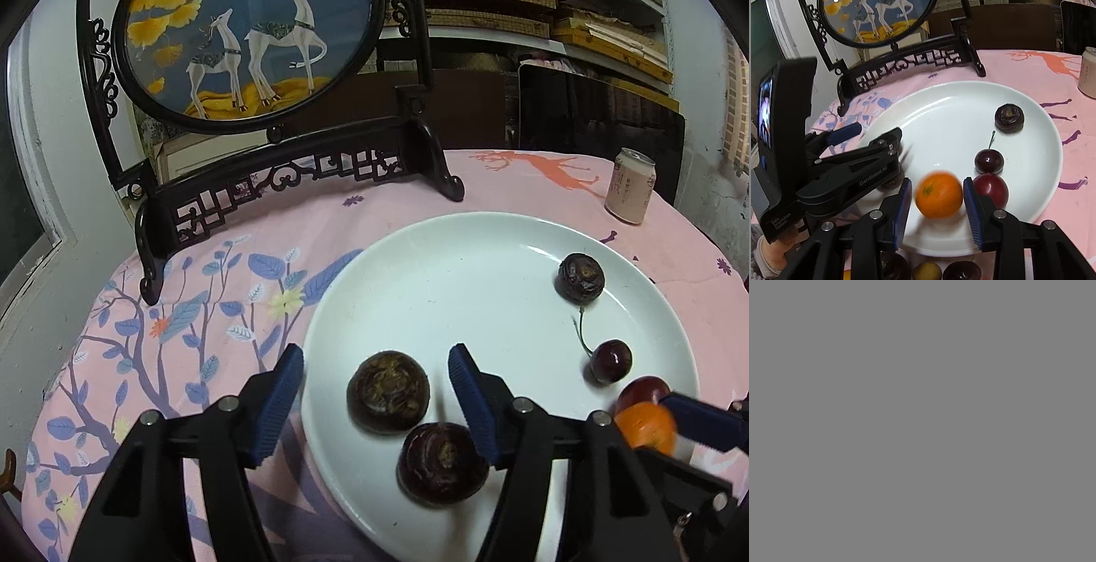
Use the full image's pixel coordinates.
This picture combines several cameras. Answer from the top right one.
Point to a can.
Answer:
(1094, 77)

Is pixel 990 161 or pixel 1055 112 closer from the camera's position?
pixel 990 161

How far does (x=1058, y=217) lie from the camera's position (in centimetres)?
11.2

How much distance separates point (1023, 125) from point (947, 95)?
0.442 feet

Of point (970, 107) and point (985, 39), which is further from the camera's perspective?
point (985, 39)

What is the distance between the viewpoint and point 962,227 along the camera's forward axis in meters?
0.14

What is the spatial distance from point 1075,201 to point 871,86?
50.4 centimetres

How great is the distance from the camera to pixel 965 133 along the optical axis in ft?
0.74

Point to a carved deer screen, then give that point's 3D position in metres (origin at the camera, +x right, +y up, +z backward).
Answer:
(877,1), at (-0.117, 0.325, -0.291)

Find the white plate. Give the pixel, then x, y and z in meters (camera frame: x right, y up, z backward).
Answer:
(955, 114), at (0.049, 0.040, -0.260)

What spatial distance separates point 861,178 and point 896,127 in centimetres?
16.4

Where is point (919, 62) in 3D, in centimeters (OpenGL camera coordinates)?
(-1.4, 20.2, -40.8)

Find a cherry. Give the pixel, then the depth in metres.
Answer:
[989,161], 0.155 metres

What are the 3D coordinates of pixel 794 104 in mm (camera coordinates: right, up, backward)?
(-77, 21, -78)

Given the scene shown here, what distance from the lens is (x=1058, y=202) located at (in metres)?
0.12

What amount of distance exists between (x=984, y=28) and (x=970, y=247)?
1.09 meters

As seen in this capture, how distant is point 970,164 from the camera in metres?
0.19

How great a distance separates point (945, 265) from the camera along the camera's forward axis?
12.3cm

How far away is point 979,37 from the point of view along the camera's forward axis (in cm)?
87.7

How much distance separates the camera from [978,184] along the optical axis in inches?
5.12

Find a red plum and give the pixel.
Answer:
(992, 189)

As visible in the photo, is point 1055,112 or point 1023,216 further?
point 1055,112

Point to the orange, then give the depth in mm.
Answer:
[939,194], 110 mm
